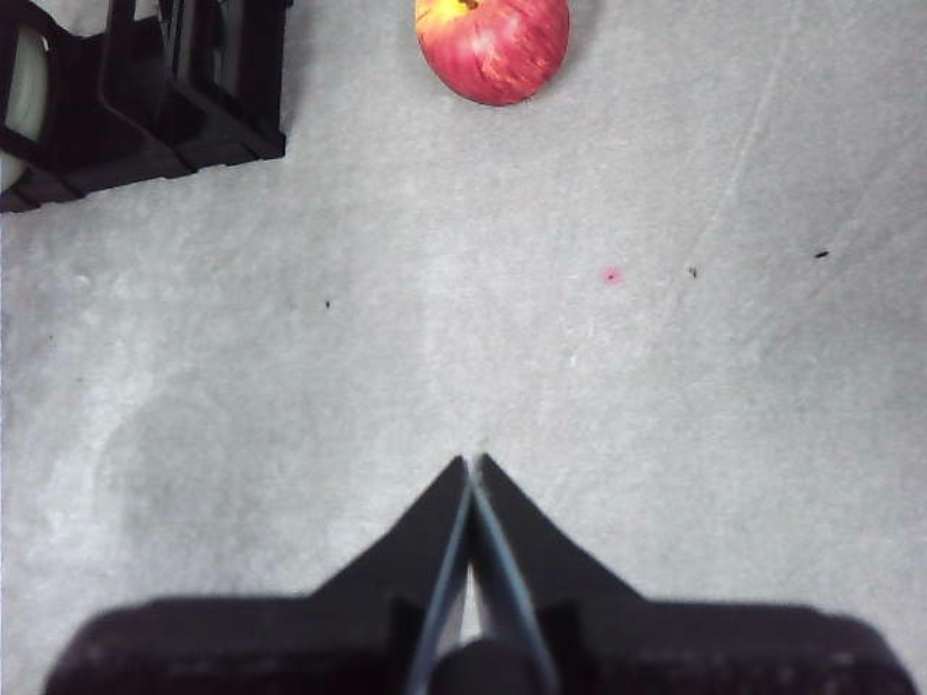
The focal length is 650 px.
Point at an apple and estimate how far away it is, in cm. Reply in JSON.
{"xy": [494, 51], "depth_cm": 30.3}
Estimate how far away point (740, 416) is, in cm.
29.0
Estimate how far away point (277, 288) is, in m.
0.391
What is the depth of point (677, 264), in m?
0.311
